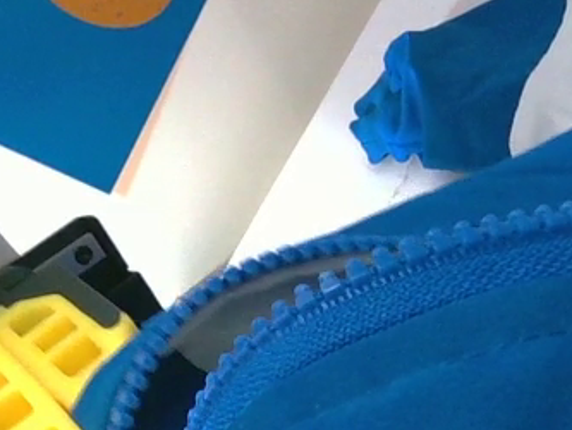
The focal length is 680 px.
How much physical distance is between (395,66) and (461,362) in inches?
16.92

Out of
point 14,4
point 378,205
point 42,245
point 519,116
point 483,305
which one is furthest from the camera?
point 14,4

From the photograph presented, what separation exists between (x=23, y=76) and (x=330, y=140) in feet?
1.00

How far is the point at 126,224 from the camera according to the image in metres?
0.74

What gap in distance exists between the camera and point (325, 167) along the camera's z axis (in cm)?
60.7

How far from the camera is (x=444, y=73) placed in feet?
1.46

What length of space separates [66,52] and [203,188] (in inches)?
7.87

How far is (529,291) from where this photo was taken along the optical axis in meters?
0.07

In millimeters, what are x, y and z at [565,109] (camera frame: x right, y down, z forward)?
(142, -52, 367)

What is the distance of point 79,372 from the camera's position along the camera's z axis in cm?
14.0

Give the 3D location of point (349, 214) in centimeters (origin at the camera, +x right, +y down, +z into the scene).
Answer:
(4.9, 0.1, 54.0)

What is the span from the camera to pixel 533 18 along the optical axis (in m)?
0.44

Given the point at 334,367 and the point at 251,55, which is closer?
the point at 334,367

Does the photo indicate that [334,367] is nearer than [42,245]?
Yes

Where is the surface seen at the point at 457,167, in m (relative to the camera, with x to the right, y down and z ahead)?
(0.106, -0.028, 0.438)

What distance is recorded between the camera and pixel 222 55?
71.1cm

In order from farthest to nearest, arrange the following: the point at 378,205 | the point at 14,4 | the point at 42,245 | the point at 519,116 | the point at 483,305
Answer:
the point at 14,4 > the point at 378,205 > the point at 519,116 > the point at 42,245 > the point at 483,305

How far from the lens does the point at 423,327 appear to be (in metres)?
0.07

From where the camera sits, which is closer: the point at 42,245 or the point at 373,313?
the point at 373,313

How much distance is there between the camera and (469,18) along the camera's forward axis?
476 millimetres

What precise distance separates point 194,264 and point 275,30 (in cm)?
26.8

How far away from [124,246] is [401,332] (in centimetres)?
69.7

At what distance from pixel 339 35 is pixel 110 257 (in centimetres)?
57.7
